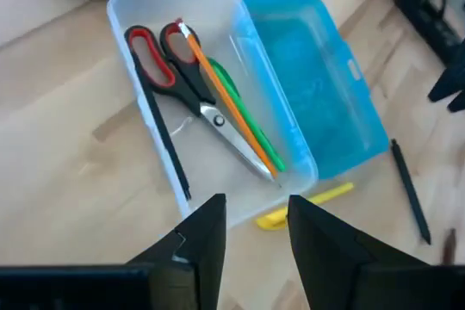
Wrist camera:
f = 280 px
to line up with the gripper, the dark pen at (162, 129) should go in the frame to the right.
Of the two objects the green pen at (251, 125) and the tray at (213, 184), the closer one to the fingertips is the tray.
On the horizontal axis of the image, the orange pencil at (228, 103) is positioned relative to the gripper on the left.
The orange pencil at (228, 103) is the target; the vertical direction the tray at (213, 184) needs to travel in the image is up.
